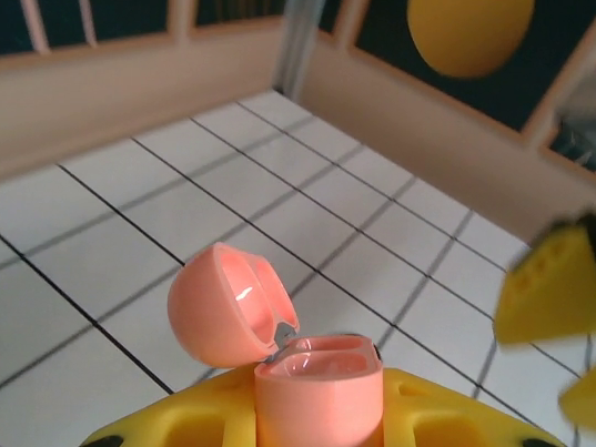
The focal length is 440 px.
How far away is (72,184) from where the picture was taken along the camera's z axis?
19.15 inches

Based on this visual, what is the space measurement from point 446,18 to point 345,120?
0.24m

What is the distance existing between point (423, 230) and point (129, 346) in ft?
1.29

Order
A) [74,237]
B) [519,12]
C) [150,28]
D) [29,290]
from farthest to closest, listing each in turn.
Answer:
[519,12] > [150,28] > [74,237] > [29,290]

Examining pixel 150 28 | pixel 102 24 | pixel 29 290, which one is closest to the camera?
pixel 29 290

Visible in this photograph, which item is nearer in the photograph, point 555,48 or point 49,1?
point 49,1

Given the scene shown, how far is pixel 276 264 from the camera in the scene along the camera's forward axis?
476 mm

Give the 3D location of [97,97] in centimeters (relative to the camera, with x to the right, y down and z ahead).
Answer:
(-23.9, -15.1, 53.3)

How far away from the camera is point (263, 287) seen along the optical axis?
0.10 meters

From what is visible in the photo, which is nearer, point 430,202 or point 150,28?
point 150,28

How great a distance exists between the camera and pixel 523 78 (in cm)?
61.5

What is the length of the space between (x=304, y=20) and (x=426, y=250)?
0.45 metres

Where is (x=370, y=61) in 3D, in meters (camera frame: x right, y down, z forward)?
(0.122, -0.272, 0.735)

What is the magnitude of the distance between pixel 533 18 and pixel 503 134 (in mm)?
163

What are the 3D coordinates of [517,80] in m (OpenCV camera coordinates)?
(0.318, -0.207, 0.620)

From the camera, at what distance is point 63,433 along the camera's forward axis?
0.31 metres

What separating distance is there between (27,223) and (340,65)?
55.0 centimetres

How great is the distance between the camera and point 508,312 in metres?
0.20

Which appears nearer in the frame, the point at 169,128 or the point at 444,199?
the point at 169,128

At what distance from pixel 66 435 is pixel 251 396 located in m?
0.30

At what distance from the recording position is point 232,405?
0.237 ft

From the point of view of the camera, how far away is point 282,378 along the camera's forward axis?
2.65 inches

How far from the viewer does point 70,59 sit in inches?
19.01
